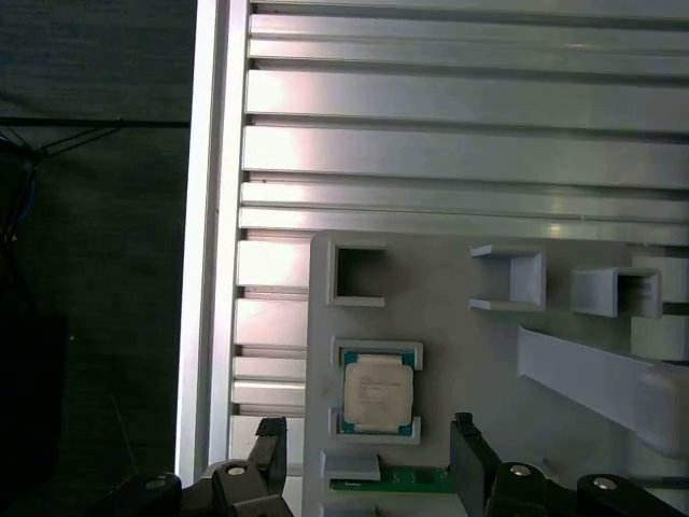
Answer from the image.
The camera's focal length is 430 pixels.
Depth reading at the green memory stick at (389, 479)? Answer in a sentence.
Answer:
Its depth is about 10.5 inches.
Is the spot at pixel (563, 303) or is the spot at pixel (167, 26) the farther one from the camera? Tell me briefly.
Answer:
Farther: the spot at pixel (167, 26)
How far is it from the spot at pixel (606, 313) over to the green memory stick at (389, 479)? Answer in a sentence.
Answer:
That's roughly 6.6 inches.
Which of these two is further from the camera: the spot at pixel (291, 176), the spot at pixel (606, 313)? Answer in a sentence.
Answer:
It's the spot at pixel (291, 176).
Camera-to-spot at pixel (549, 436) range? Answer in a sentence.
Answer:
It's 11.2 inches away.
